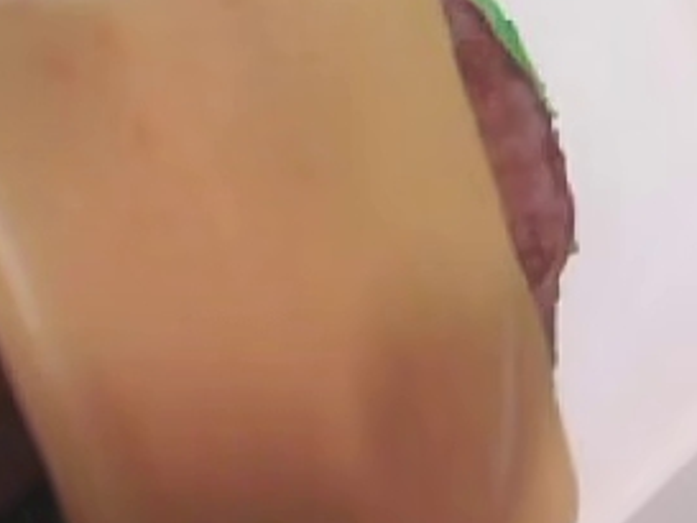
* **depth to the cheese at pixel column 218, row 302:** 11.2 cm.
* **depth at point column 154, row 266:** 10.7 cm.
* **greater camera distance (point column 614, row 269, point column 93, row 312):** Point column 614, row 269.
